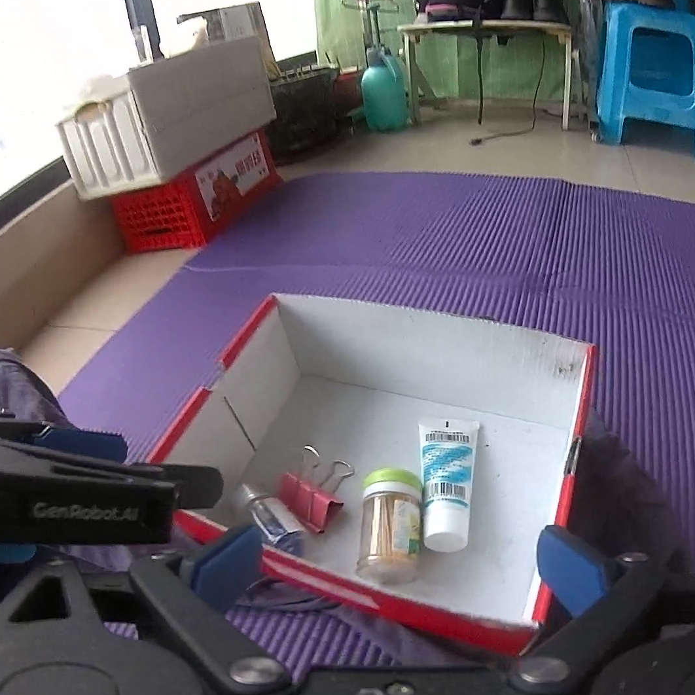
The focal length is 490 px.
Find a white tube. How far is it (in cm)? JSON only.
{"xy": [445, 486], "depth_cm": 36.3}
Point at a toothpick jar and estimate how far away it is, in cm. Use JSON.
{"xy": [389, 523], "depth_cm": 33.9}
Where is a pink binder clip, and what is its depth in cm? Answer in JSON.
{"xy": [311, 500], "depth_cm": 37.6}
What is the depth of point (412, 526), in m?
0.34
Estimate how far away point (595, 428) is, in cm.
41.3
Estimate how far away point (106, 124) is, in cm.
63.1
